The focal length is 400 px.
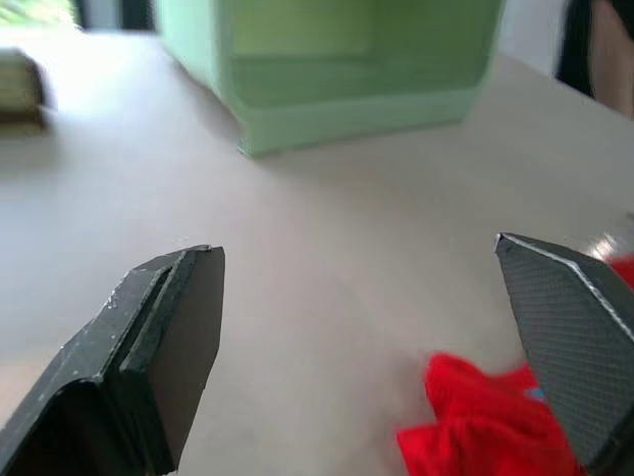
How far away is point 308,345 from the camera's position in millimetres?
156

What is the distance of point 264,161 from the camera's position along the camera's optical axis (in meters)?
0.247

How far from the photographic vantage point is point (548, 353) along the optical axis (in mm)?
78

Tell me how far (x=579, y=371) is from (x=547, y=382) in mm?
10

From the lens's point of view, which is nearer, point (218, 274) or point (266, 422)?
point (218, 274)

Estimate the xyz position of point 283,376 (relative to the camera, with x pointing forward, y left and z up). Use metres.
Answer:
(0.144, 0.012, -0.050)

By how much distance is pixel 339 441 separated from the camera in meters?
0.130

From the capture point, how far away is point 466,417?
4.96 inches

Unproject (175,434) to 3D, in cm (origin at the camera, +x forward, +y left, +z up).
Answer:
(6.5, 2.3, -3.2)

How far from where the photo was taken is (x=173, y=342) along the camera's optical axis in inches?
2.52

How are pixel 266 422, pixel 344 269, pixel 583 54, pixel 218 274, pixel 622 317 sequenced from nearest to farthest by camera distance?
pixel 622 317, pixel 218 274, pixel 266 422, pixel 344 269, pixel 583 54

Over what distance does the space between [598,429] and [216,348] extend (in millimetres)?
74

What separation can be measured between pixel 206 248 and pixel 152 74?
28.1 centimetres

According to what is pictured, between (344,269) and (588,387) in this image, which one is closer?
(588,387)

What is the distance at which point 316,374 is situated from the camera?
0.483 ft

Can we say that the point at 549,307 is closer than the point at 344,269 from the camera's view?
Yes

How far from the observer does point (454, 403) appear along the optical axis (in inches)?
5.26

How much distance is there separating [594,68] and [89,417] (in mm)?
1040

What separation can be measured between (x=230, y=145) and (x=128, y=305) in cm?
20.4

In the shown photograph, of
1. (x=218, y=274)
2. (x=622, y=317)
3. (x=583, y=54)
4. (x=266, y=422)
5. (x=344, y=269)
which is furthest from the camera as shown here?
(x=583, y=54)

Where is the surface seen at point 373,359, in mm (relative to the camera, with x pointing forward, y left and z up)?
(157, -22, -47)

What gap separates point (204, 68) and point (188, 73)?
99 millimetres

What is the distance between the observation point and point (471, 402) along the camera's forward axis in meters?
0.130
